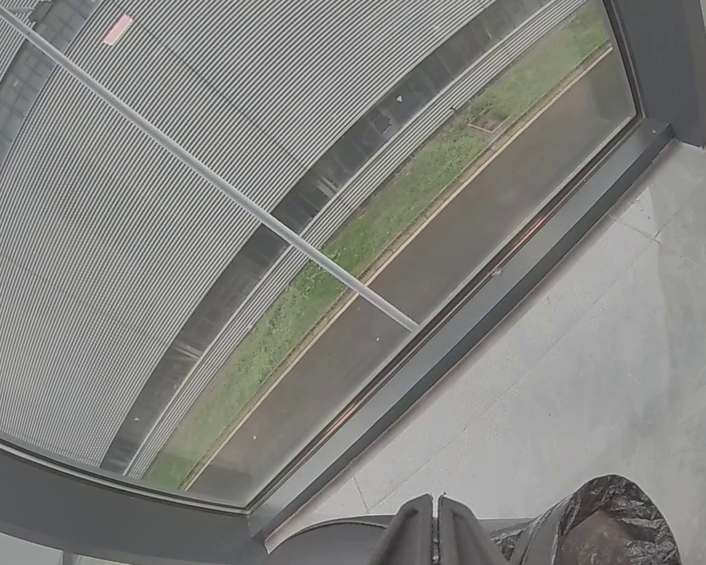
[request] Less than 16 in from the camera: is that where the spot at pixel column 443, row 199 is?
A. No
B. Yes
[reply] A
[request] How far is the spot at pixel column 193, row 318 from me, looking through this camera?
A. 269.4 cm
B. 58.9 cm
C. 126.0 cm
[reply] B
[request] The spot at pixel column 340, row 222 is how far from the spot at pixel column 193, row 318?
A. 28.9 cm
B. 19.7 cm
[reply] A
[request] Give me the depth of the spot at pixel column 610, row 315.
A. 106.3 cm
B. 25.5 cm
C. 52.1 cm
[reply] C
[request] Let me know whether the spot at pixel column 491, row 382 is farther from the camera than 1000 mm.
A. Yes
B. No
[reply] B
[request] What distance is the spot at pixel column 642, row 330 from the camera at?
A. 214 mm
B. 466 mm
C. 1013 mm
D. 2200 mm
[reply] B
